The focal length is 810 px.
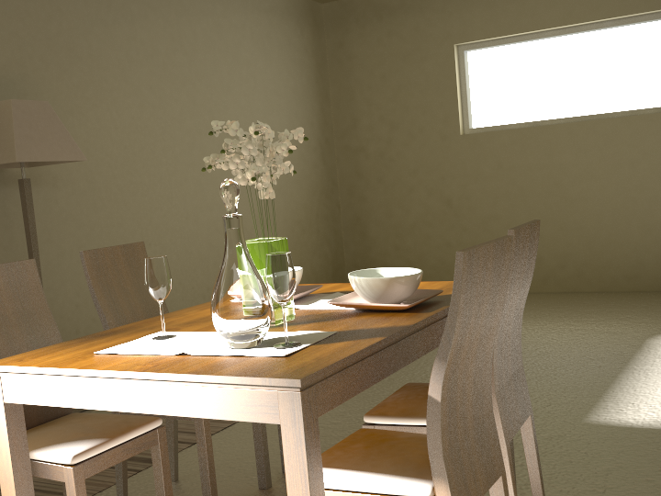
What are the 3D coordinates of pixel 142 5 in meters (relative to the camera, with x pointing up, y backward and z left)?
(1.76, -5.99, 1.37)

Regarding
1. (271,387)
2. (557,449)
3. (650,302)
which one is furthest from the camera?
(650,302)

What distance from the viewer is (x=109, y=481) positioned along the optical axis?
3.48 metres

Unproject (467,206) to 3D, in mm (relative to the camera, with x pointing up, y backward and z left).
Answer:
(400, -7802, -1317)

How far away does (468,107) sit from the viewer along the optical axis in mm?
7807

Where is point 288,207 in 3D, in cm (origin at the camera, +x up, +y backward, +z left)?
(38, -761, 39)

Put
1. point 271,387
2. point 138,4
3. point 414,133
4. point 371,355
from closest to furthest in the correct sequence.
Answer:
point 271,387 → point 371,355 → point 138,4 → point 414,133

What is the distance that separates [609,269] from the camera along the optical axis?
284 inches

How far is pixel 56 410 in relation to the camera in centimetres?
279

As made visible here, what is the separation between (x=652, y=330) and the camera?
5525mm

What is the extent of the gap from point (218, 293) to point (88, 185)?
147 inches

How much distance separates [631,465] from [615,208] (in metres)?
4.39

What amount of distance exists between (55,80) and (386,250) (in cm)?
397

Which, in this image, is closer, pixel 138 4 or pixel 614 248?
pixel 138 4

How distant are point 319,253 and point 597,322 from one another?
3.00m

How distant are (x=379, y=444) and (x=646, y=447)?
5.44 feet

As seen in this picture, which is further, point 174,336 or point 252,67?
point 252,67

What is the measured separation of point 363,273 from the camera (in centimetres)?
261

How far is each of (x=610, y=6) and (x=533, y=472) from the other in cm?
545

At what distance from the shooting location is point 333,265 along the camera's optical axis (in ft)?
27.3

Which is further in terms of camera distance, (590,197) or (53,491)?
(590,197)

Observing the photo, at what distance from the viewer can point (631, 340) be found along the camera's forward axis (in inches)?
208

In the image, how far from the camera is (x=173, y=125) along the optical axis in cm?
622
